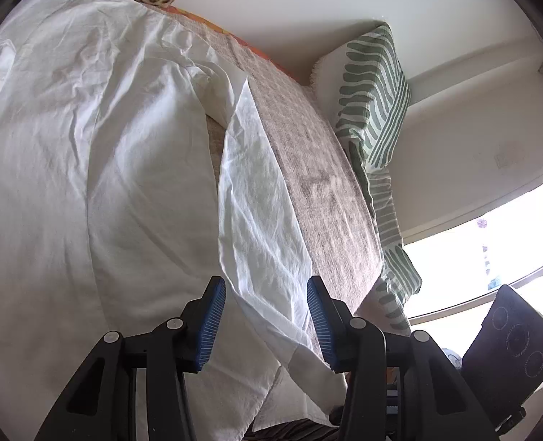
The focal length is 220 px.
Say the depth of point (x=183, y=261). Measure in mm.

about 128 millimeters

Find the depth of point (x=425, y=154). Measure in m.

about 0.962 meters

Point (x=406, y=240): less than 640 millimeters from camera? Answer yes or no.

no

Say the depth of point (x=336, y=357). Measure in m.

about 0.063 meters

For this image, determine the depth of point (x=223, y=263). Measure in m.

about 0.139 meters

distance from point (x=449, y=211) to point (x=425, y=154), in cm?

about 33.2 centimeters

